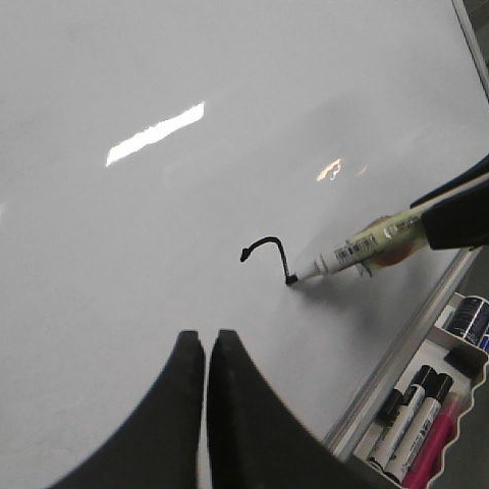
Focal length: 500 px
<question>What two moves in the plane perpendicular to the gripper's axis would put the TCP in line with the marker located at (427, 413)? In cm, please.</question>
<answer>21.3 right, then 26.4 down</answer>
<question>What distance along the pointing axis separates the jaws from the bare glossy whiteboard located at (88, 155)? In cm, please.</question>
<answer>11.9</answer>
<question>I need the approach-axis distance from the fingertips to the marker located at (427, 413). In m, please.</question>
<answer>0.287</answer>
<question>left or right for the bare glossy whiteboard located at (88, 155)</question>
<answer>left</answer>
